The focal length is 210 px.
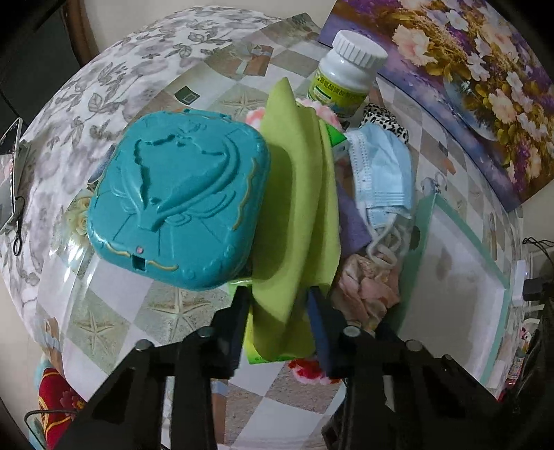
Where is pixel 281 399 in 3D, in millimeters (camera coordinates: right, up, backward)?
(4, -137, -142)

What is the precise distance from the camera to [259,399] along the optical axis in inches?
5.47

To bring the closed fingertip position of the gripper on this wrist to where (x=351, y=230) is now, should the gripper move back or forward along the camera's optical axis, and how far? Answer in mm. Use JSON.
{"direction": "forward", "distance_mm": 20}

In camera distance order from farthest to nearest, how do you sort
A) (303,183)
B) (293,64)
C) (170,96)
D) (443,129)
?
(443,129), (293,64), (170,96), (303,183)

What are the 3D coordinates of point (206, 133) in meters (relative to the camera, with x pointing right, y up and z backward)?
(-0.031, 0.046, -0.082)

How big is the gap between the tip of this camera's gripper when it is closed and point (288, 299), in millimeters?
23

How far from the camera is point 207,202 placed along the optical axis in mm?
77

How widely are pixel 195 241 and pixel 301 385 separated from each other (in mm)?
153

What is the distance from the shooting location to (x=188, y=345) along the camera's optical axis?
2.73 inches

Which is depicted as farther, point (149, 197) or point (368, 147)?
point (368, 147)

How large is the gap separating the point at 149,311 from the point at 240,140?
14.3 cm

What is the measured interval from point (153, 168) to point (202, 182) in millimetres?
24

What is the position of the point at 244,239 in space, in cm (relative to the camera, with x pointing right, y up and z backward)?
(-1.2, -0.1, -8.2)

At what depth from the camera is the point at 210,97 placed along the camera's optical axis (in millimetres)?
189

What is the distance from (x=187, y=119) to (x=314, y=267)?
0.346 ft

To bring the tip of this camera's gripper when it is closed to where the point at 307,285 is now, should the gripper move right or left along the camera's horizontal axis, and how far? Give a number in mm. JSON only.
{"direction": "right", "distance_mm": 18}

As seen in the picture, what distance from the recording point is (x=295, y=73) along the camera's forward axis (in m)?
0.222

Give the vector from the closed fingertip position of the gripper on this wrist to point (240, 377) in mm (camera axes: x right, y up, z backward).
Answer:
(-28, -77, -11)

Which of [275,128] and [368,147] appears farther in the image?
[368,147]

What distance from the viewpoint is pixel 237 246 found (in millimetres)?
80

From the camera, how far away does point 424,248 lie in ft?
0.527

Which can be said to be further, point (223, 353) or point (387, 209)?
point (387, 209)

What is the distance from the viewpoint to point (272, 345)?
0.366ft

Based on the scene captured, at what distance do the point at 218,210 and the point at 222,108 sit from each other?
0.171 metres

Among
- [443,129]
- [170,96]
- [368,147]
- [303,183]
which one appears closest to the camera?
[303,183]

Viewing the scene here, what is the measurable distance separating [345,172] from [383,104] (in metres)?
0.186

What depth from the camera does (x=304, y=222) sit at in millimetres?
108
